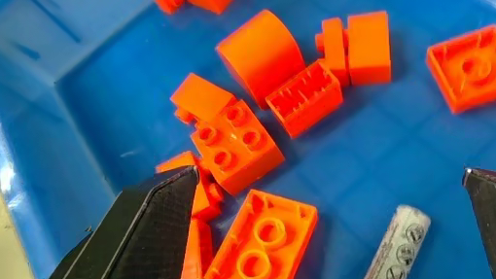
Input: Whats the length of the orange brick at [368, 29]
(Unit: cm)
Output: 3.5 centimeters
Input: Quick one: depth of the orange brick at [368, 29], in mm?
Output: 186 millimeters
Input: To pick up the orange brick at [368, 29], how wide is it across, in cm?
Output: 1.9 centimeters
